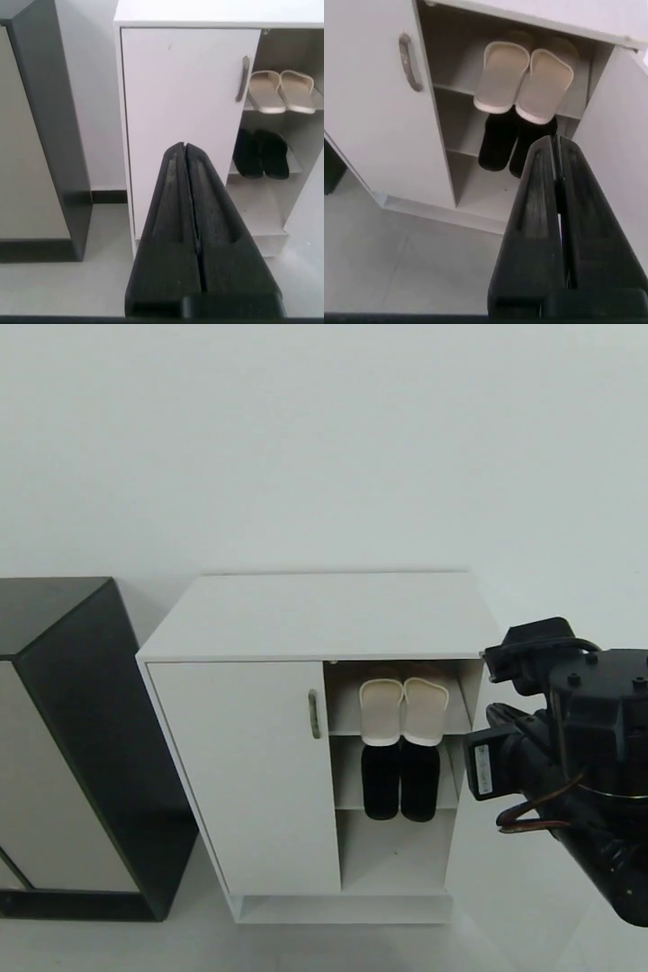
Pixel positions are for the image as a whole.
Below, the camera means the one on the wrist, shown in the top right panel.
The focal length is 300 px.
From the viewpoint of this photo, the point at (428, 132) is 54.2 cm away.
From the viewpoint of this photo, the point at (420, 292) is 105.1 cm away.
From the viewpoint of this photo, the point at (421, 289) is 105.5 cm away.
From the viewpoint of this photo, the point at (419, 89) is 45.4 cm away.
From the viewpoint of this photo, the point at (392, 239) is 115.3 cm away.
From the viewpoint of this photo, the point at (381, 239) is 115.8 cm away.
